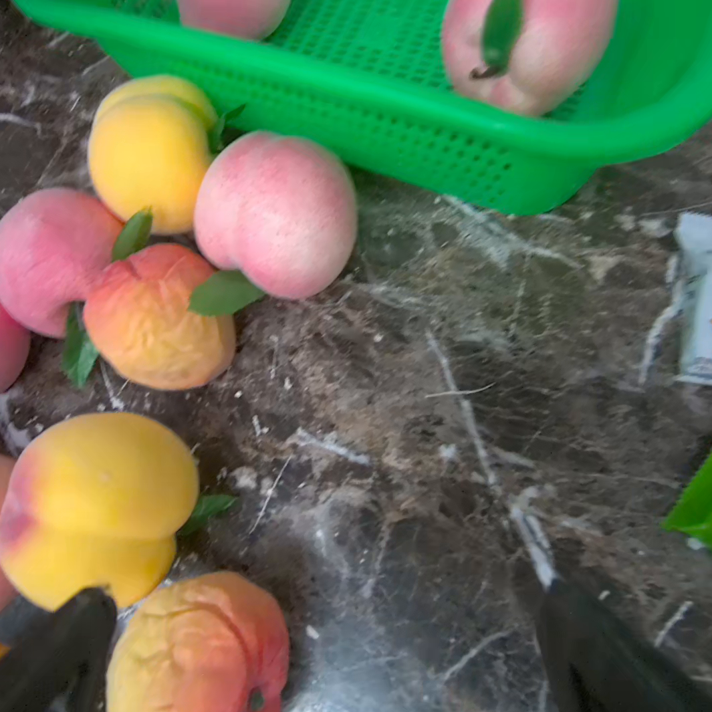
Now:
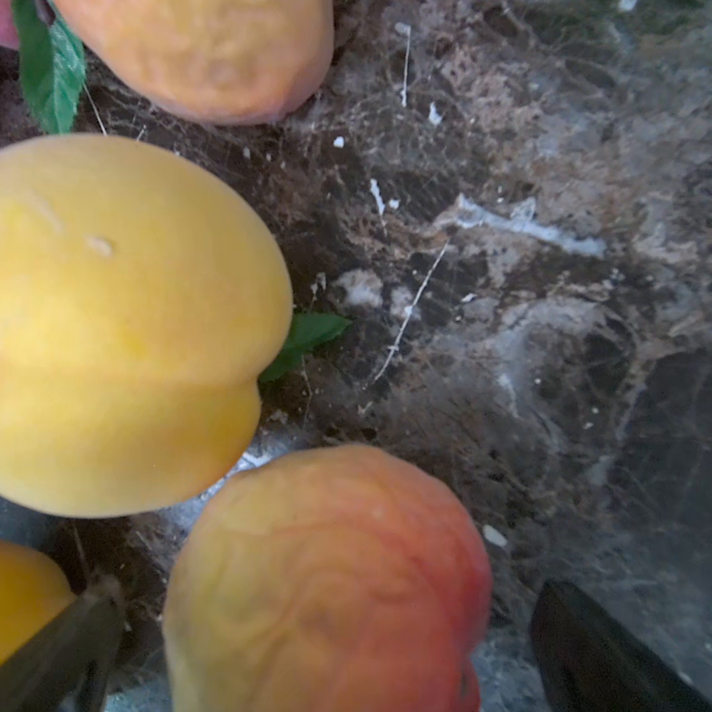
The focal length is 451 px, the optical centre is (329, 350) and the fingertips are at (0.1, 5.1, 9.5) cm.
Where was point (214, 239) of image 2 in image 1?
[157, 467]
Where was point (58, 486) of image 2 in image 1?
[64, 591]
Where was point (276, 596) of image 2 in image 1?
[165, 643]
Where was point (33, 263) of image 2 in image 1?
[73, 484]
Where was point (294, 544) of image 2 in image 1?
[178, 620]
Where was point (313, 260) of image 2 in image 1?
[219, 459]
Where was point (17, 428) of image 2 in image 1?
[52, 560]
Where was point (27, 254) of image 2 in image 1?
[71, 480]
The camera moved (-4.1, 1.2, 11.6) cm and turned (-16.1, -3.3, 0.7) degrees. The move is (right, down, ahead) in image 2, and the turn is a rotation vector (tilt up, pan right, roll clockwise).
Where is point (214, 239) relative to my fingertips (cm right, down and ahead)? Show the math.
Match in image 1: (157, 467)
Lens distortion: small, but non-square pixels can throw off triangulation
Estimated depth ≈ 9.3 cm
Right of the camera ≈ -2.4 cm
Down from the camera ≈ -2.1 cm
From the fingertips = (right, down, depth) - fingertips = (-2.4, -2.1, 9.3) - (0.1, 5.1, 9.5) = (-2.5, -7.2, -0.2) cm
Would the fingertips close on that exact spot? no
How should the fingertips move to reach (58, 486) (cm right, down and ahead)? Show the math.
Match in image 1: (64, 591)
Lens distortion: small
Without the rotation = (64, 591) rotated by (16.1, 3.3, -0.7) degrees = (123, 444)
Parallax in x = 123 - 58 = 65 px
Pixels from centre = 123 - 329 = -206 px
Depth = (focal length * move right - pixels from centre * move ahead) / parallax = (451 * (-4.1) - (-206) * 11.6) / 65 = (-1849.1 - (-2389.6)) / 65 = 540.5 / 65 = 8.3 cm
Right of the camera ≈ -5.0 cm
Down from the camera ≈ 2.3 cm
From the fingertips = (right, down, depth) - fingertips = (-5.0, 2.3, 8.3) - (0.1, 5.1, 9.5) = (-5.1, -2.8, -1.2) cm
Would the fingertips close on that exact spot? no
